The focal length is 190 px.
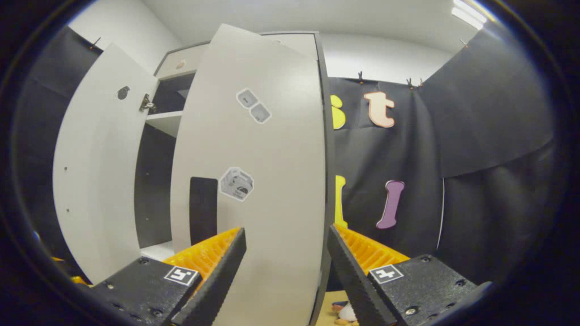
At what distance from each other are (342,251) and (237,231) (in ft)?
0.292

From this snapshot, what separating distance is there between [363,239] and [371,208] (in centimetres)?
78.7

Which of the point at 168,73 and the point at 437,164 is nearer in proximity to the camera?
the point at 168,73

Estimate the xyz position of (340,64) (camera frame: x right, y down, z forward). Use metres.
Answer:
(0.358, -0.761, 1.036)

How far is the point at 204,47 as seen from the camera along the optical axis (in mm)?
385

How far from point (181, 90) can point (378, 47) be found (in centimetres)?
150.4

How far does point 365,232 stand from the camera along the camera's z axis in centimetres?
79.1

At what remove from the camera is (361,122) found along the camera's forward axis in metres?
0.873

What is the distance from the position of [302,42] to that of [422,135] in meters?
0.844

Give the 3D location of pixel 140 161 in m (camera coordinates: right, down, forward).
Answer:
(-0.402, -0.001, 0.368)

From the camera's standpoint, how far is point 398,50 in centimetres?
105.3

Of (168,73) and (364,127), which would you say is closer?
(168,73)

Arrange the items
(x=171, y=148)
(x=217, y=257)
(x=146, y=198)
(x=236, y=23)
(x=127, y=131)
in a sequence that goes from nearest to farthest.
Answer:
(x=217, y=257), (x=127, y=131), (x=146, y=198), (x=171, y=148), (x=236, y=23)

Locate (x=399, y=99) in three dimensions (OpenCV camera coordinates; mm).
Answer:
(655, -420, 871)

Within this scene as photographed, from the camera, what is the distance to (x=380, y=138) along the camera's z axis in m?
0.825

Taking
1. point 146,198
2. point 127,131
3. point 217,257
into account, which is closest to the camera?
point 217,257

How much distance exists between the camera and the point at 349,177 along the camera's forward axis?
2.670 feet

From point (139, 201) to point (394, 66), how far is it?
5.340ft

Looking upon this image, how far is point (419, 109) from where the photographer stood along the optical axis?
830 millimetres

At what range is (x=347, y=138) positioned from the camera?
0.864m

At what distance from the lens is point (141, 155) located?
0.368m

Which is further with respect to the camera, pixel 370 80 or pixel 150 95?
pixel 370 80

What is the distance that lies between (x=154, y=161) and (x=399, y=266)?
0.597 metres
